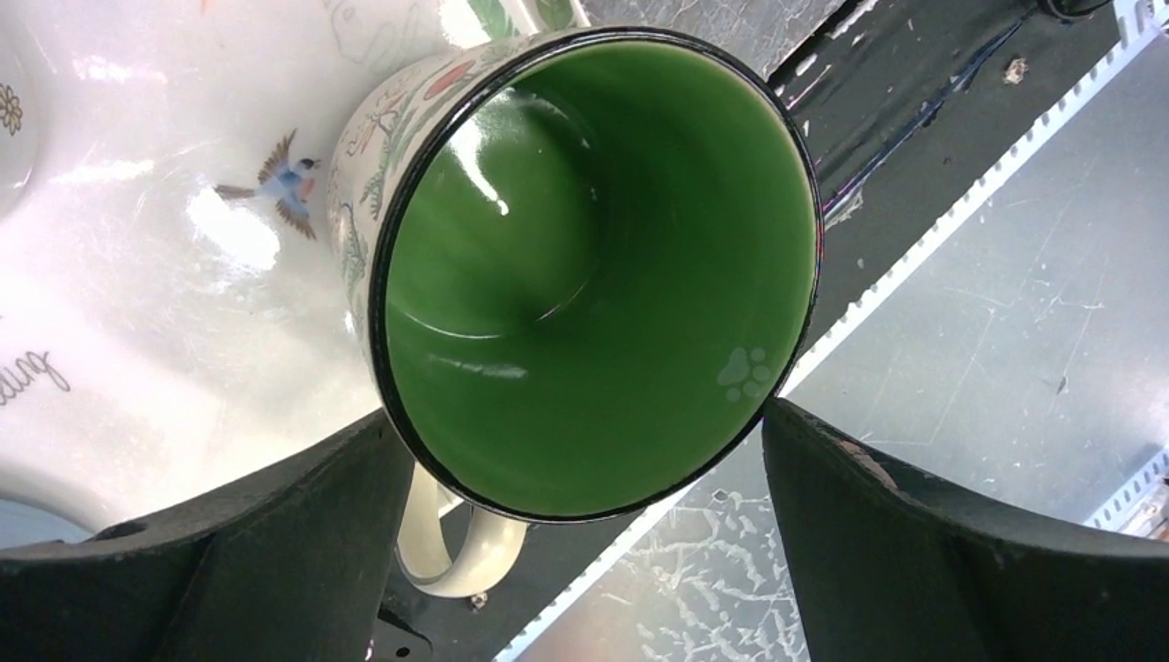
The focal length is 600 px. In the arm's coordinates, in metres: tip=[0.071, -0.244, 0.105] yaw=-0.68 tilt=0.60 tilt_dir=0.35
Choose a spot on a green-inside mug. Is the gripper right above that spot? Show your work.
Green-inside mug: at (574, 206)
Where the gripper would land: (517, 309)
Error right in the image ≈ 0.022 m
Error up in the image ≈ 0.036 m
Image right, in the arm's axes = (cos(yaw), sin(yaw)) = (cos(-0.68), sin(-0.68)) = (0.778, -0.629)
Image up, in the arm's axes = (-sin(yaw), cos(yaw)) = (0.629, 0.778)
Move = error right × image right + error up × image up = 0.022 × (0.778, -0.629) + 0.036 × (0.629, 0.778) = (0.040, 0.014) m
New position = tip + move = (0.071, -0.244) + (0.040, 0.014) = (0.111, -0.230) m
Distance to move = √(0.040² + 0.014²) = 0.042 m
Lined up (within 0.02 m)? 0.042 ≥ 0.02, so no
